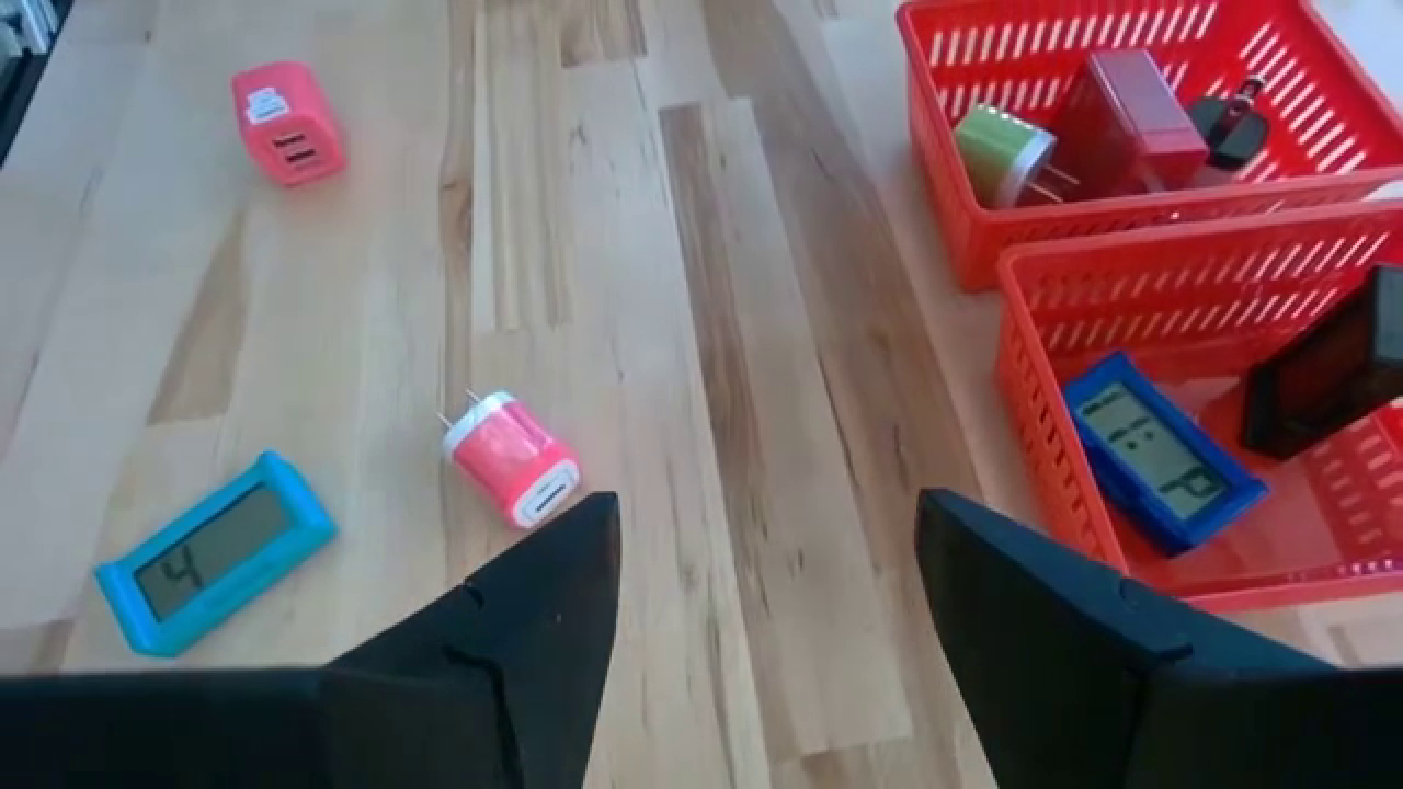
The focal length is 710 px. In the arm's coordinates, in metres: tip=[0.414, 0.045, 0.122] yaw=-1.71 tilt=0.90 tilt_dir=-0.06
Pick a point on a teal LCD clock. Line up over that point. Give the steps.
Teal LCD clock: at (213, 551)
Going straight down, the gripper lands at: (790, 662)
Error right in the image: about -0.187 m
Error up in the image: about 0.033 m
Image right, in the arm's axes = (cos(yaw), sin(yaw)) = (cos(-1.71), sin(-1.71)) = (-0.139, -0.990)
Image up, in the arm's axes = (-sin(yaw), cos(yaw)) = (0.990, -0.139)
Move = error right * image right + error up * image up = -0.187 * (-0.139, -0.990) + 0.033 * (0.990, -0.139) = (0.059, 0.181) m
New position = tip + move = (0.414, 0.045) + (0.059, 0.181) = (0.473, 0.226) m
Distance to move = sqrt(0.059^2 + 0.181^2) = 0.190 m
Lined up before moving (within 0.02 m)? 0.190 >= 0.02, so no
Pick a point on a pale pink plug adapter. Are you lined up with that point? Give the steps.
Pale pink plug adapter: at (511, 459)
Going straight down, the gripper lands at: (790, 662)
Error right in the image: about -0.085 m
Error up in the image: about 0.057 m
Image right, in the arm's axes = (cos(yaw), sin(yaw)) = (cos(-1.71), sin(-1.71)) = (-0.139, -0.990)
Image up, in the arm's axes = (-sin(yaw), cos(yaw)) = (0.990, -0.139)
Move = error right * image right + error up * image up = -0.085 * (-0.139, -0.990) + 0.057 * (0.990, -0.139) = (0.068, 0.076) m
New position = tip + move = (0.414, 0.045) + (0.068, 0.076) = (0.482, 0.121) m
Distance to move = sqrt(0.068^2 + 0.076^2) = 0.102 m
Lined up (within 0.02 m)? 0.102 >= 0.02, so no
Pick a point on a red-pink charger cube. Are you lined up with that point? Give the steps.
Red-pink charger cube: at (288, 121)
Going straight down, the gripper lands at: (790, 662)
Error right in the image: about -0.202 m
Error up in the image: about 0.214 m
Image right, in the arm's axes = (cos(yaw), sin(yaw)) = (cos(-1.71), sin(-1.71)) = (-0.139, -0.990)
Image up, in the arm's axes = (-sin(yaw), cos(yaw)) = (0.990, -0.139)
Move = error right * image right + error up * image up = -0.202 * (-0.139, -0.990) + 0.214 * (0.990, -0.139) = (0.240, 0.170) m
New position = tip + move = (0.414, 0.045) + (0.240, 0.170) = (0.654, 0.215) m
Distance to move = sqrt(0.240^2 + 0.170^2) = 0.294 m
Lined up (within 0.02 m)? 0.294 >= 0.02, so no
